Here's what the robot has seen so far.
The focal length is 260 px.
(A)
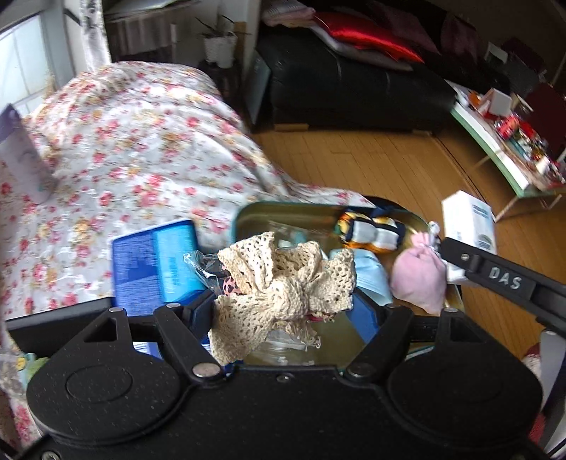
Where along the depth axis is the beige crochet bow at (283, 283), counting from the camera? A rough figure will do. 0.12 metres
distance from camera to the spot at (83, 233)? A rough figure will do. 0.29 metres
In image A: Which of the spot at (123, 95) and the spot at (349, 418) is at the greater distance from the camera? The spot at (123, 95)
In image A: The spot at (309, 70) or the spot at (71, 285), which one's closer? The spot at (71, 285)
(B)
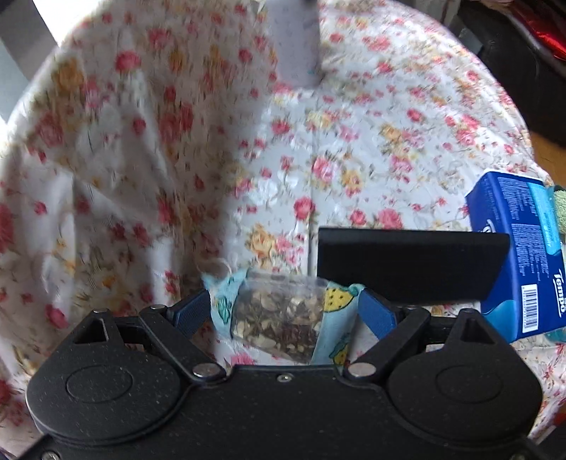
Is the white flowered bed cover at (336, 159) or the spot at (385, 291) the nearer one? The spot at (385, 291)
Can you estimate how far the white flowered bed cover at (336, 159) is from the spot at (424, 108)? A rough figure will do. 0.16 metres
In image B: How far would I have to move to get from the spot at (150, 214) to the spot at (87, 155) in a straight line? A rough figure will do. 0.06 metres
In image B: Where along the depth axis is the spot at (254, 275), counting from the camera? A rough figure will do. 0.19 metres
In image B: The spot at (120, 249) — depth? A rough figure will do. 0.15 metres
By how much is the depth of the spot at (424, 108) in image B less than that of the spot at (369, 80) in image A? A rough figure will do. 0.61 metres
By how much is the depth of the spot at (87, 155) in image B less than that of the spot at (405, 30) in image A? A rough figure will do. 1.36 metres
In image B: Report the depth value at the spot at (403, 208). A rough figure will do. 0.24 metres
